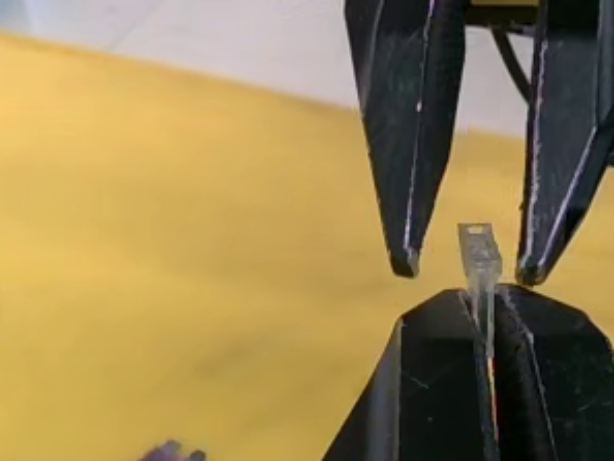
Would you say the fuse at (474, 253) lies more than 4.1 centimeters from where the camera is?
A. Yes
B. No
A.
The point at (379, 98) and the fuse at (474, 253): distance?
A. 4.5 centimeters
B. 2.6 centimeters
B.
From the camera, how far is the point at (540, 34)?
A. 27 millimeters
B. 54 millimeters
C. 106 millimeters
C.
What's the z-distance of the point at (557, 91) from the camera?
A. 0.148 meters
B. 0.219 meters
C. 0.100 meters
C.
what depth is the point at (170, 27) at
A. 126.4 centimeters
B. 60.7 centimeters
B.
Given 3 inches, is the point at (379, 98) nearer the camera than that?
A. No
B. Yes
A.
